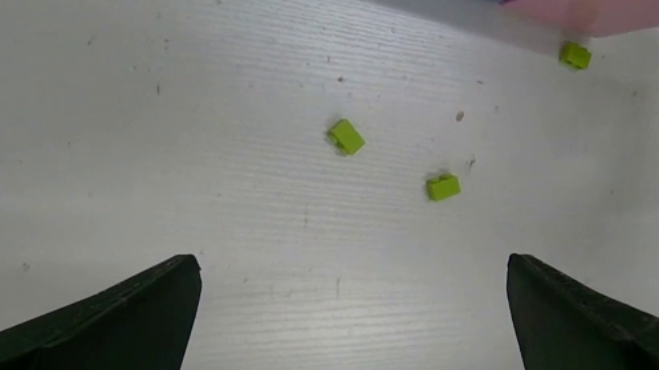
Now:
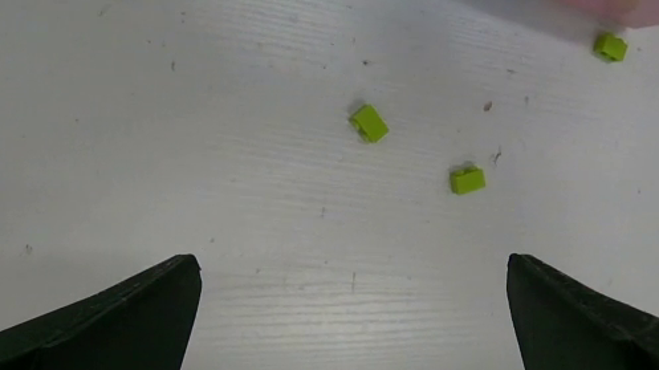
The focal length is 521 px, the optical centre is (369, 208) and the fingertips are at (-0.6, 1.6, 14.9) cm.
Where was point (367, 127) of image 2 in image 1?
[345, 140]
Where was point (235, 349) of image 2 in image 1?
[226, 356]
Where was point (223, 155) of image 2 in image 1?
[207, 171]
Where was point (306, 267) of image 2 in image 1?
[292, 275]
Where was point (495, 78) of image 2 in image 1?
[465, 90]
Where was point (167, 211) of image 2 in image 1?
[156, 226]
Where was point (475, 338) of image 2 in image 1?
[458, 339]
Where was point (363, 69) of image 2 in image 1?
[339, 86]
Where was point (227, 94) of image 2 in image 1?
[209, 114]
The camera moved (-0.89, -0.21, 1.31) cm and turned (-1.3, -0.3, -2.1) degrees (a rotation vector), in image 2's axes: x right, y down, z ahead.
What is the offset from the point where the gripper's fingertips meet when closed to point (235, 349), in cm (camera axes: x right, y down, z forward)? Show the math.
In image 1: (226, 356)
Lens distortion: small
With the camera's turn undone = (226, 356) rotated by (1.3, 0.3, 2.1) degrees = (225, 338)
Parallax in y = 338 - 349 = -11 px
Pixels from centre = 338 - 208 = 130 px
Depth = (focal length * move down - pixels from centre * move ahead) / parallax = (521 * (-0.21) - 130 * 1.31) / (-11) = (-109.41 - 170.3) / (-11) = -279.71 / (-11) = 25.4 cm
Right of the camera = (x - centre x) * depth / focal length = (235 - 369) * 25.4 / 521 = -6.5 cm
Down from the camera = (y - centre y) * depth / focal length = (349 - 208) * 25.4 / 521 = 6.9 cm
From the fingertips = (right, down, depth) - fingertips = (-6.5, 6.9, 25.4) - (-0.6, 1.6, 14.9) = (-5.9, 5.3, 10.5) cm
Between the fingers? no
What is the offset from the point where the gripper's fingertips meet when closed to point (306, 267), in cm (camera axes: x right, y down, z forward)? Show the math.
In image 1: (292, 275)
Lens distortion: small, but the shift is too small to rely on once the turn is undone
Depth by eye: about 25.0 cm
Right of the camera = (x - centre x) * depth / focal length = (306 - 369) * 25.0 / 521 = -3.0 cm
Down from the camera = (y - centre y) * depth / focal length = (267 - 208) * 25.0 / 521 = 2.8 cm
From the fingertips = (right, down, depth) - fingertips = (-3.0, 2.8, 25.0) - (-0.6, 1.6, 14.9) = (-2.4, 1.2, 10.1) cm
Between the fingers? no
